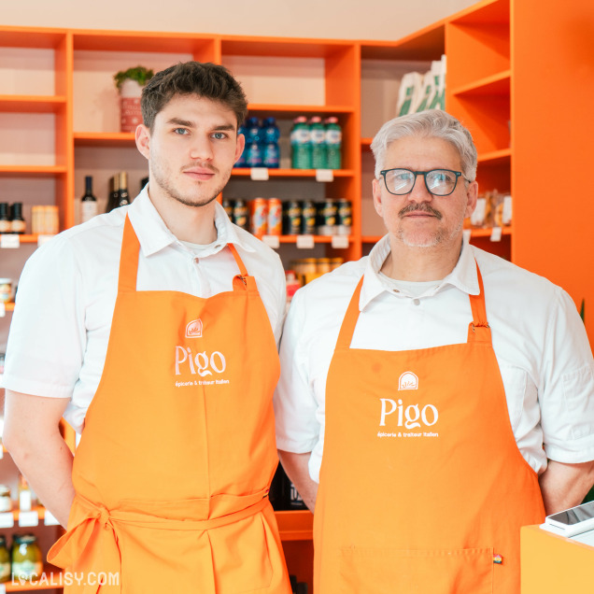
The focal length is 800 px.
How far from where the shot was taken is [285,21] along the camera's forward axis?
15.8 ft

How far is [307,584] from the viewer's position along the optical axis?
3535 millimetres

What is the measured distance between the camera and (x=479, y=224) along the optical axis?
4000 millimetres

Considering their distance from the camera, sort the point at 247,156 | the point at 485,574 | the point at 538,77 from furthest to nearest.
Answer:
the point at 247,156, the point at 538,77, the point at 485,574

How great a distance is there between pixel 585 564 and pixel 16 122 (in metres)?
4.06

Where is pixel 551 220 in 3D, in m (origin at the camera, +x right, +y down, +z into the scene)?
(1.17, -0.35, 3.66)

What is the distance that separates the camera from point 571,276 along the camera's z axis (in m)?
3.68

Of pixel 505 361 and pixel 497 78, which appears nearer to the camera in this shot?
pixel 505 361

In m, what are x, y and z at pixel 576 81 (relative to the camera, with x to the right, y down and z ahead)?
(1.30, -1.00, 3.69)

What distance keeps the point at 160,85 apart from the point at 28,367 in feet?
2.48

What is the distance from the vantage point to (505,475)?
1.83 metres

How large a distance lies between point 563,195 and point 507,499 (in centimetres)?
220

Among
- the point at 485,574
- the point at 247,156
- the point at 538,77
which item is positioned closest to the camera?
the point at 485,574

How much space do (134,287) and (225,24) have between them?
3.22 meters

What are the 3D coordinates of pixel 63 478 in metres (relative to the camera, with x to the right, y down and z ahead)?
(-0.57, 0.45, 1.96)

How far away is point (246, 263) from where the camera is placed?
212 cm

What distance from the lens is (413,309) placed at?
196cm

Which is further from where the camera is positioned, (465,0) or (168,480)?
(465,0)

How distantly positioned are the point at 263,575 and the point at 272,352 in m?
0.54

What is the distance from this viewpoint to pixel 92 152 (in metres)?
4.50

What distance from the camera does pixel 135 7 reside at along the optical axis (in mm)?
4594

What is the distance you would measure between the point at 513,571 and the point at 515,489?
0.18m

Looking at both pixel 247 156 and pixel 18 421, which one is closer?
pixel 18 421
